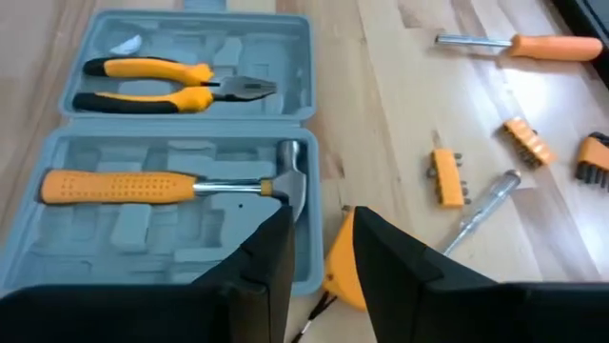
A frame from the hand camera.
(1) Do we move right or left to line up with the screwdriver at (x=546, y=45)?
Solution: Right.
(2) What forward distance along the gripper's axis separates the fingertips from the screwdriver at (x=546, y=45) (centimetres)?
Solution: About 24.5 centimetres.
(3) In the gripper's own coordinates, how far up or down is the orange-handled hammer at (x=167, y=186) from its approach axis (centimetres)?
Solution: Down 3.3 centimetres.
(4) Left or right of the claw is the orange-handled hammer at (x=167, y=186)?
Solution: Left.
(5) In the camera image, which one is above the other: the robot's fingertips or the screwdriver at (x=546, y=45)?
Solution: The screwdriver at (x=546, y=45).
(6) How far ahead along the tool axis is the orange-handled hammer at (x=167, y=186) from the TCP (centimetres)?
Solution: About 10.6 centimetres.
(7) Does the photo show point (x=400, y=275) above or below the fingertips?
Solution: Below.
